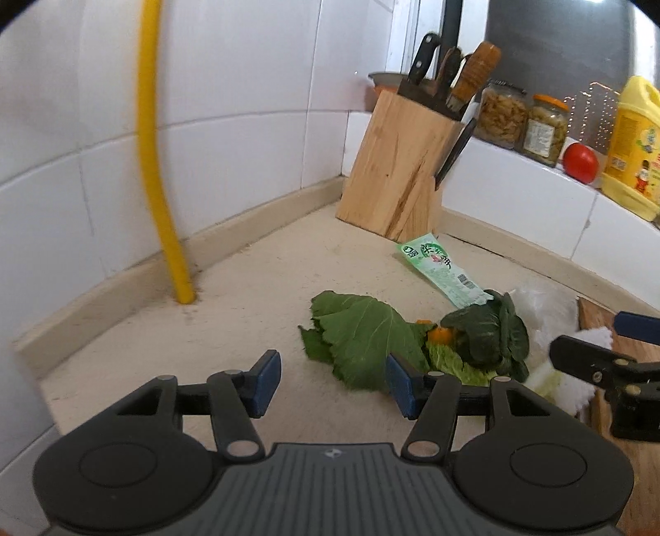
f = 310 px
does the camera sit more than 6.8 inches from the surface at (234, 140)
Yes.
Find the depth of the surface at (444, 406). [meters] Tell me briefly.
The surface at (444, 406) lies at roughly 0.077 meters from the camera.
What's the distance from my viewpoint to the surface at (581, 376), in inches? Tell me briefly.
From where the picture was taken, the surface at (581, 376) is about 5.0 inches away.
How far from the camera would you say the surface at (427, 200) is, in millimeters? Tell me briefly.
Looking through the camera, the surface at (427, 200) is about 395 millimeters away.
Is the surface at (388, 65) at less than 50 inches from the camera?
Yes.
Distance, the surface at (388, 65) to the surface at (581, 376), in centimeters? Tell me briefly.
Straight-line distance, the surface at (388, 65) to the surface at (581, 376): 64.9 centimeters.
